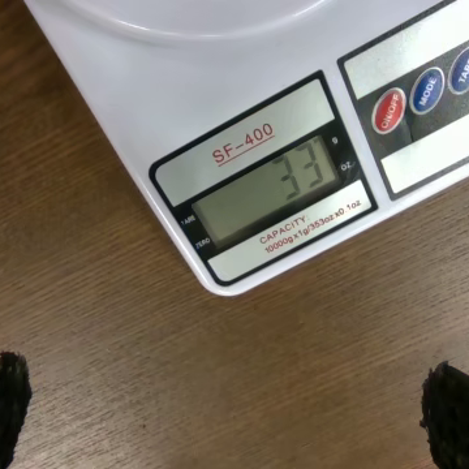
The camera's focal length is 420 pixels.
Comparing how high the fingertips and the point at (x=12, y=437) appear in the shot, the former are higher.
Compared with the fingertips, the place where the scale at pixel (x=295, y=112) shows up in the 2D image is higher.
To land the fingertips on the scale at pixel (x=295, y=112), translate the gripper 2 centimetres right, 5 centimetres up and 8 centimetres forward.
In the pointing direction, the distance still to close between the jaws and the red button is 8 centimetres.
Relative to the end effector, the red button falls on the right.
